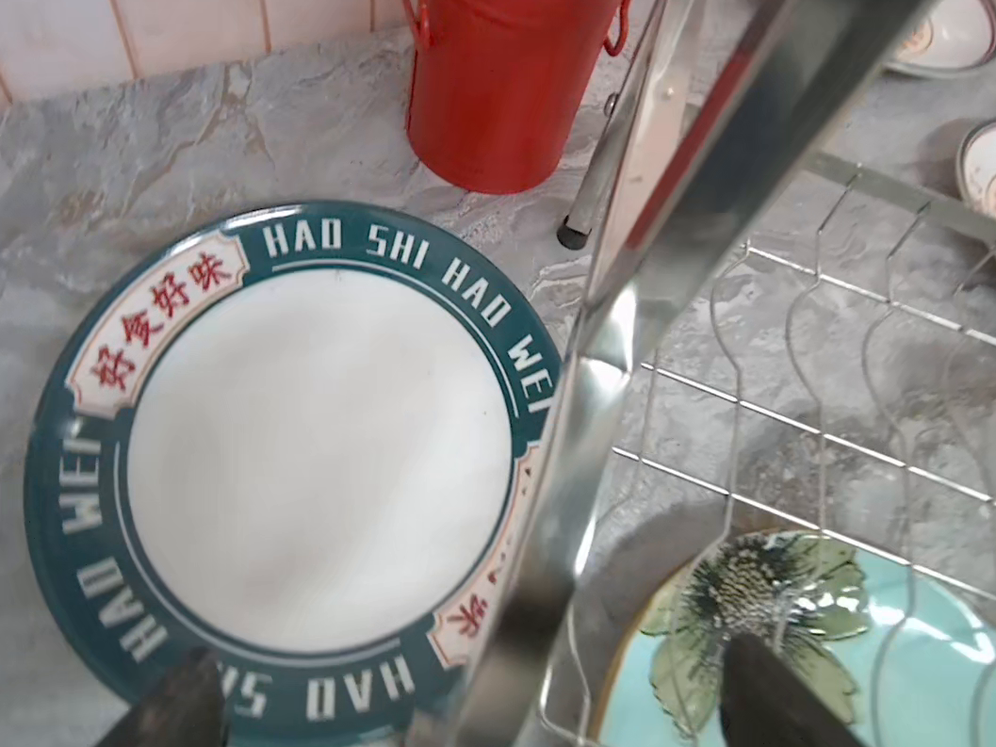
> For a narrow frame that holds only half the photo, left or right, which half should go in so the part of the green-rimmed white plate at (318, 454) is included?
left
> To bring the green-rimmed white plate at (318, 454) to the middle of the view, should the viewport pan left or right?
left
